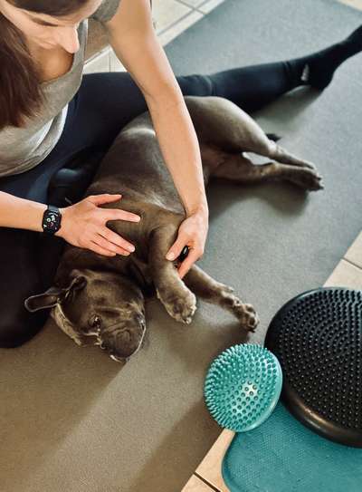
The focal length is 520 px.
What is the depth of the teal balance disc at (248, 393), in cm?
129.1
